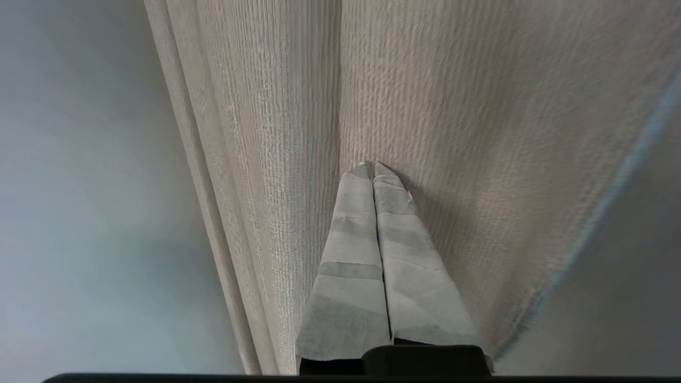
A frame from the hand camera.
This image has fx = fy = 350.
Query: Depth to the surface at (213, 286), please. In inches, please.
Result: It's roughly 27.1in from the lens.
